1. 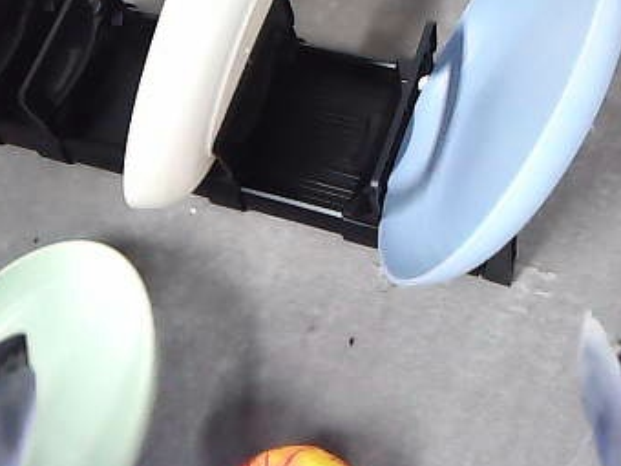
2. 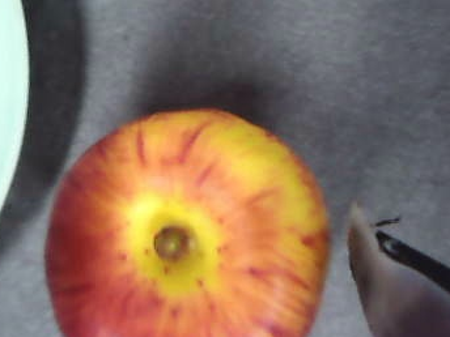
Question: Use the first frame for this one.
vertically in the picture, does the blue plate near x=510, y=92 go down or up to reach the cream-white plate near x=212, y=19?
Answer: up

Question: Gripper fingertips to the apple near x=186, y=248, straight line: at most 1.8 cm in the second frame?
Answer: yes

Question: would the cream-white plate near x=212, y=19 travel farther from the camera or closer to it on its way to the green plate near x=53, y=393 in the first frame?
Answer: farther

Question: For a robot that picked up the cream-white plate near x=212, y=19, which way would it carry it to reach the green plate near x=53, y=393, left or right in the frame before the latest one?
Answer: left

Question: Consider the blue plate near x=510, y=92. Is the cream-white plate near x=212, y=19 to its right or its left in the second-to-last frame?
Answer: left

